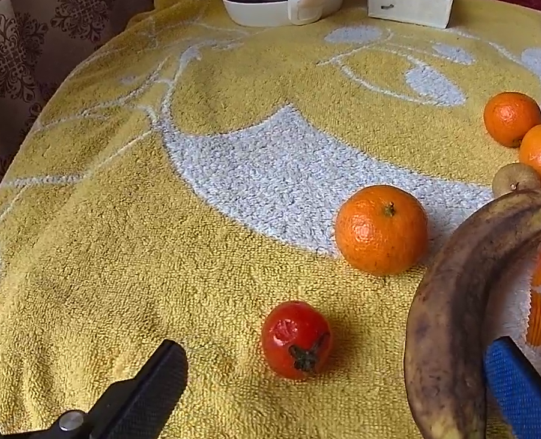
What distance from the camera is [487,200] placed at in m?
0.177

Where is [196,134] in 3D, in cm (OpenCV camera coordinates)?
(-5.2, -5.8, 24.3)

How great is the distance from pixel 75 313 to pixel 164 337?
5.3cm

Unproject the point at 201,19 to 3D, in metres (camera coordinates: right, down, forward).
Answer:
(-0.095, -0.249, 0.410)

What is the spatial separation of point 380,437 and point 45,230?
220 mm

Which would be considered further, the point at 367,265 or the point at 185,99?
the point at 185,99

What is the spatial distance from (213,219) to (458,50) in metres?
0.269

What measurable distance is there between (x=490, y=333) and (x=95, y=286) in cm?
18.8

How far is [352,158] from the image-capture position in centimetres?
21.0

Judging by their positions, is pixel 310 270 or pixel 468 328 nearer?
pixel 468 328

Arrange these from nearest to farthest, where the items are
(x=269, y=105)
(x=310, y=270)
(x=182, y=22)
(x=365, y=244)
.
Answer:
(x=365, y=244) < (x=310, y=270) < (x=269, y=105) < (x=182, y=22)

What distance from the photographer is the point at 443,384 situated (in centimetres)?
9.9

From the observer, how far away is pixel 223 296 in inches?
6.36

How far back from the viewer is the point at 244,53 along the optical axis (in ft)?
1.038

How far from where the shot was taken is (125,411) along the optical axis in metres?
0.076

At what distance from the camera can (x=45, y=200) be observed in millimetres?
227

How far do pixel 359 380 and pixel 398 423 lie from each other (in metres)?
0.023

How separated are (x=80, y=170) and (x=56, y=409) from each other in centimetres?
16.8

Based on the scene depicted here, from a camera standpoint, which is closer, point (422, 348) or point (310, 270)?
point (422, 348)

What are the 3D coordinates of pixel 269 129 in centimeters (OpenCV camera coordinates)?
(-0.1, -5.9, 23.9)

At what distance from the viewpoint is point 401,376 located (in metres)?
0.126

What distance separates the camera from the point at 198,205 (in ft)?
0.660

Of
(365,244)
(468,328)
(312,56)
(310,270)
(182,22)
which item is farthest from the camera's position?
(182,22)
